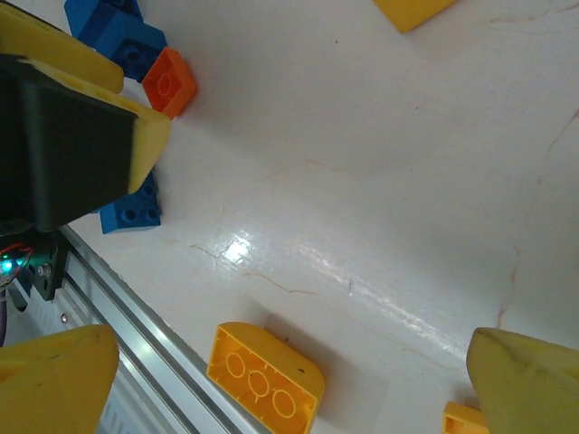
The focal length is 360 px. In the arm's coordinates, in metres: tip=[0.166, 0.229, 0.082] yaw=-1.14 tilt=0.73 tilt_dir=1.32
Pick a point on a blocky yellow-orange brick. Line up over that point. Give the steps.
Blocky yellow-orange brick: pixel (407, 14)
Going straight down, the gripper lands at: (387, 290)
Gap right in the image ≈ 0.011 m
Gap up in the image ≈ 0.106 m
Image right, in the arm's axes = (cos(yaw), sin(yaw)) = (cos(-1.14), sin(-1.14)) = (0.418, -0.909)
Image up, in the arm's axes = (-sin(yaw), cos(yaw)) = (0.909, 0.418)
Move = gap right · image right + gap up · image up = 0.011 · (0.418, -0.909) + 0.106 · (0.909, 0.418) = (0.101, 0.034) m
Goal = tip + move = (0.166, 0.229) + (0.101, 0.034) = (0.267, 0.263) m
Length of the move = √(0.101² + 0.034²) = 0.107 m
Already lined up (within 0.02 m)? 0.107 ≥ 0.02, so no
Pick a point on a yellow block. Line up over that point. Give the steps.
Yellow block: pixel (270, 379)
Going straight down, the gripper lands at: (387, 290)
Gap right in the image ≈ -0.050 m
Gap up in the image ≈ -0.046 m
Image right, in the arm's axes = (cos(yaw), sin(yaw)) = (cos(-1.14), sin(-1.14)) = (0.418, -0.909)
Image up, in the arm's axes = (-sin(yaw), cos(yaw)) = (0.909, 0.418)
Move = gap right · image right + gap up · image up = -0.050 · (0.418, -0.909) + (-0.046) · (0.909, 0.418) = (-0.063, 0.026) m
Goal = tip + move = (0.166, 0.229) + (-0.063, 0.026) = (0.103, 0.255) m
Length of the move = √((-0.063)² + 0.026²) = 0.068 m
Already lined up (within 0.02 m)? 0.068 ≥ 0.02, so no
